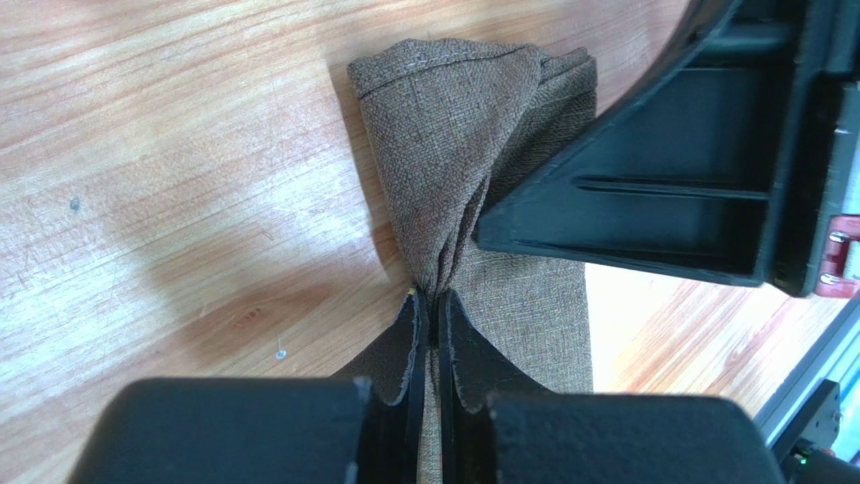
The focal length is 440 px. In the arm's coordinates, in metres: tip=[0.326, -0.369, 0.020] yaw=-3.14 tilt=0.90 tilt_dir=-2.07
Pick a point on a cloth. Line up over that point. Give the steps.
Cloth: at (476, 106)
Where the gripper would land: (421, 296)
Offset right in the image: about 0.011 m
Offset up in the image: about 0.065 m
Image right, in the arm's axes = (cos(yaw), sin(yaw)) = (cos(-3.14), sin(-3.14)) = (-1.000, -0.002)
Image up, in the arm's axes = (-sin(yaw), cos(yaw)) = (0.002, -1.000)
Move = offset right * image right + offset up * image up = 0.011 * (-1.000, -0.002) + 0.065 * (0.002, -1.000) = (-0.011, -0.065) m
Goal = tip + move = (0.326, -0.369) + (-0.011, -0.065) = (0.315, -0.434) m
Distance to move = sqrt((-0.011)^2 + (-0.065)^2) = 0.066 m
Lined up before moving (within 0.02 m)? 0.066 >= 0.02, so no
